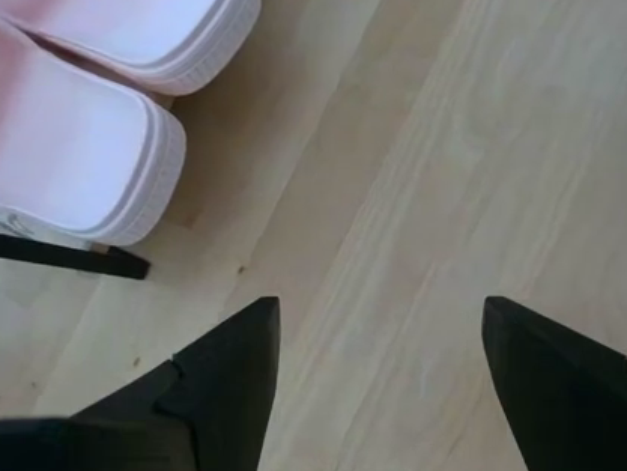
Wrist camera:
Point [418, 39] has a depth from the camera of 11 in.
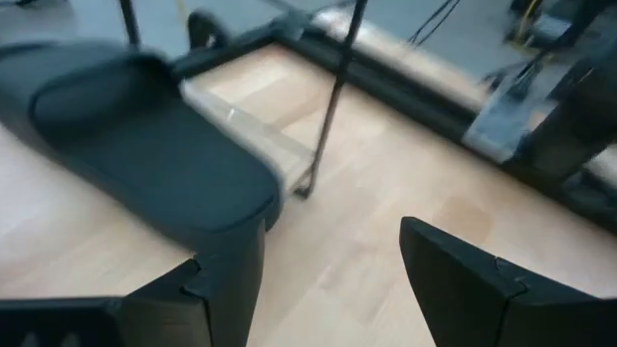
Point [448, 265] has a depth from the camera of 3 in.
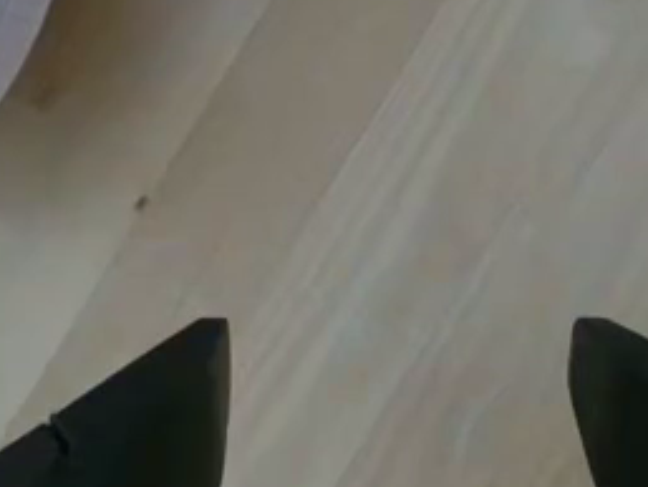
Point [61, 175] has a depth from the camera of 10 in.
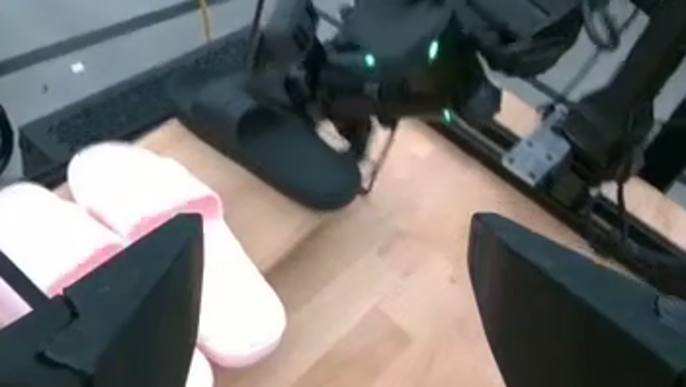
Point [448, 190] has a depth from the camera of 31 in.
